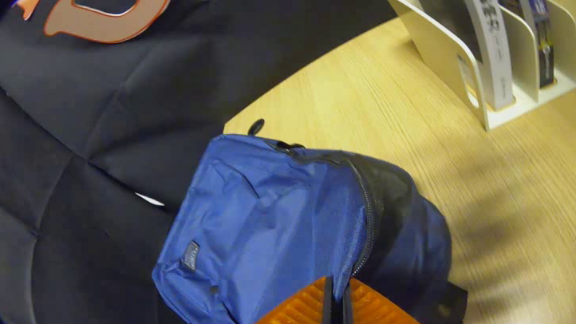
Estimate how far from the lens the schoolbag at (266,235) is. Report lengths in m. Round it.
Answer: Roughly 0.29 m
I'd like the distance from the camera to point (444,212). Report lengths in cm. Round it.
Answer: Roughly 23 cm
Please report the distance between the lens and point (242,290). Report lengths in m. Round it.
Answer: Roughly 0.26 m
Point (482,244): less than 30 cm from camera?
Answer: Yep
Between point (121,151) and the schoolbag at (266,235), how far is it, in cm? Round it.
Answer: Roughly 61 cm
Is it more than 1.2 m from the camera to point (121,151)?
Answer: Nope
